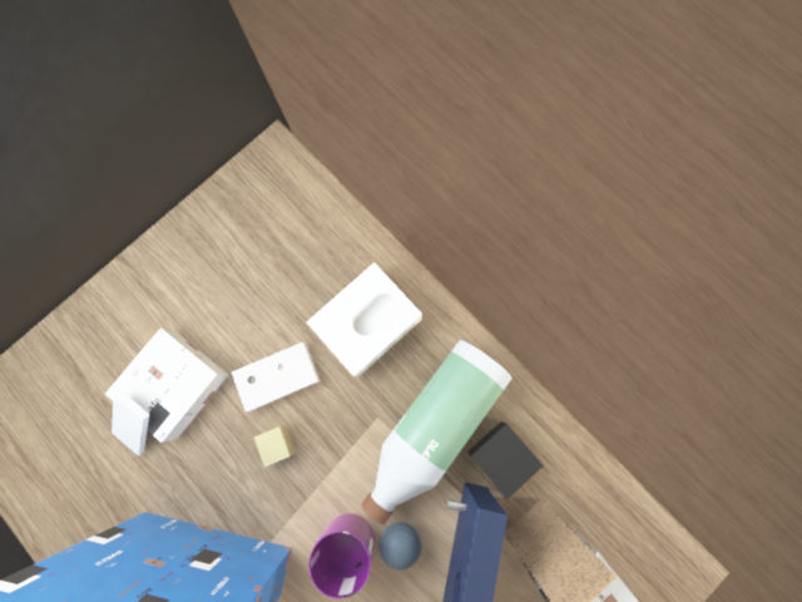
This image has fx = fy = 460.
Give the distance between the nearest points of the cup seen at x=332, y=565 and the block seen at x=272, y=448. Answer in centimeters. 7.9cm
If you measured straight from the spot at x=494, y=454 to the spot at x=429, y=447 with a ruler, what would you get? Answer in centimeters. 7.5cm
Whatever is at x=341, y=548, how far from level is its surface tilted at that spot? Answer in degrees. 0 deg
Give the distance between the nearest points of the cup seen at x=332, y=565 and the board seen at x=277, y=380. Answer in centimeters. 13.8cm
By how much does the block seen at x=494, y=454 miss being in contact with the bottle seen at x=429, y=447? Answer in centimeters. 1.2cm
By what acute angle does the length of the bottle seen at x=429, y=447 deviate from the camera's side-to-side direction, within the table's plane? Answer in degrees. 53 deg
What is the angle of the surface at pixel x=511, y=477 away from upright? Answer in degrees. 90 deg
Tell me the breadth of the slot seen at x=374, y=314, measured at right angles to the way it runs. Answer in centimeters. 2.8cm
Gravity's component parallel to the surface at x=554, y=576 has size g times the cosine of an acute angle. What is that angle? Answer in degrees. 19 deg
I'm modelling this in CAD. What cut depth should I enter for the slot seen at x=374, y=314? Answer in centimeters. 2.1cm
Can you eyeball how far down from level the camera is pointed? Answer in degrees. 80 deg
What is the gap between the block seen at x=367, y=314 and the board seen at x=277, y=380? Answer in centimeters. 2.0cm
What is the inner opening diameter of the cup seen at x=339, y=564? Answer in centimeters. 5.5cm
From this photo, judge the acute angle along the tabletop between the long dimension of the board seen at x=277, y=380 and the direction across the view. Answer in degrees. 23 deg
